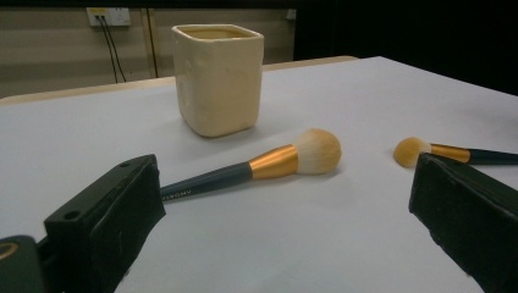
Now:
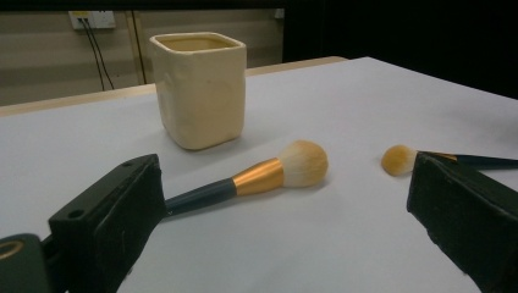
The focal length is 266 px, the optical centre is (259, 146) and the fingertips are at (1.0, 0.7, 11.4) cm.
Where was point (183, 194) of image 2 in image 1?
[201, 175]
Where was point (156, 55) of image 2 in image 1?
[178, 44]
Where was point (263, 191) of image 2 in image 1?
[278, 176]
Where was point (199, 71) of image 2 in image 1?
[219, 59]
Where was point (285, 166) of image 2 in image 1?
[299, 152]
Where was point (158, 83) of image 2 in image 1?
[177, 72]
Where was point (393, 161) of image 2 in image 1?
[406, 153]
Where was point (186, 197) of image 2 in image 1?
[203, 177]
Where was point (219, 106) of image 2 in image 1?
[236, 95]
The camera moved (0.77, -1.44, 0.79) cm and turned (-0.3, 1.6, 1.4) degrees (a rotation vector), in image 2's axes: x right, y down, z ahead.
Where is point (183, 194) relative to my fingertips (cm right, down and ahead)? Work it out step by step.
Same point in image 1: (201, 175)
Lens distortion: small
Without the rotation = (201, 175) rotated by (0.3, -1.6, -1.4) degrees = (194, 175)
Shift in y = 175 - 194 = -19 px
Pixels from centre = 175 - 146 = 29 px
Depth = (focal length × move down - pixels from centre × move ahead) / shift = (266 × (-1.44) - 29 × 0.79) / (-19) = (-383.04 - 22.91) / (-19) = -405.95 / (-19) = 21.4 cm
Right of the camera = (x - centre x) × depth / focal length = (183 - 259) × 21.4 / 266 = -6.1 cm
Down from the camera = (y - centre y) × depth / focal length = (194 - 146) × 21.4 / 266 = 3.9 cm
From the fingertips = (right, down, depth) - fingertips = (-6.1, 3.9, 21.4) - (1.0, 0.7, 11.4) = (-7.1, 3.2, 10.0) cm
Between the fingers? no
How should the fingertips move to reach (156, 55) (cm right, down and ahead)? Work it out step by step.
Same point in image 1: (178, 44)
Lens distortion: small
Without the rotation = (178, 44) rotated by (0.3, -1.6, -1.4) degrees = (167, 44)
Shift in x = 167 - 156 = 11 px
Pixels from centre = 167 - 259 = -92 px
Depth = (focal length × move right - pixels from centre × move ahead) / shift = (266 × 0.77 - (-92) × 0.79) / 11 = (204.82 - (-72.68)) / 11 = 277.5 / 11 = 25.2 cm
Right of the camera = (x - centre x) × depth / focal length = (156 - 259) × 25.2 / 266 = -9.8 cm
Down from the camera = (y - centre y) × depth / focal length = (55 - 146) × 25.2 / 266 = -8.6 cm
From the fingertips = (right, down, depth) - fingertips = (-9.8, -8.6, 25.2) - (1.0, 0.7, 11.4) = (-10.8, -9.3, 13.8) cm
Between the fingers? no
